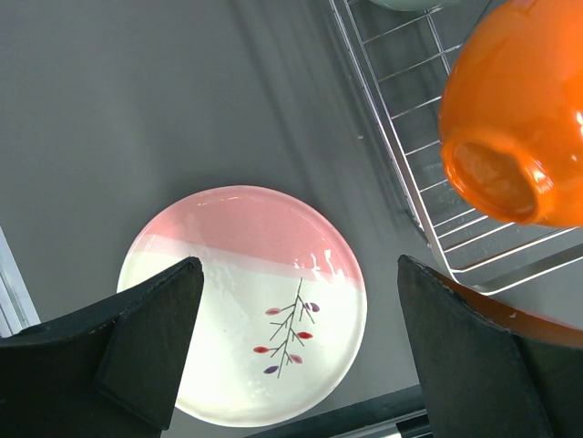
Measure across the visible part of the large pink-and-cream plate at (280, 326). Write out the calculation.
Real span ≈ 20.9 cm
Edges: (195, 194), (305, 410)
Apparent span = √((305 - 195)² + (410 - 194)²) = 242 px
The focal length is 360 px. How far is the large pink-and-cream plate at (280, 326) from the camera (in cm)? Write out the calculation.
Distance from the camera = focal length × real span / apparent span = 360 × 20.9 / 242 = 31.1 cm
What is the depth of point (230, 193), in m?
0.291
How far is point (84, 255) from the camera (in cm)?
30.5
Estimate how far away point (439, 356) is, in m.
0.102
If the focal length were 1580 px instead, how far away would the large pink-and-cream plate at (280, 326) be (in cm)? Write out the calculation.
Distance from the camera = focal length × real span / apparent span = 1580 × 20.9 / 242 = 136.5 cm
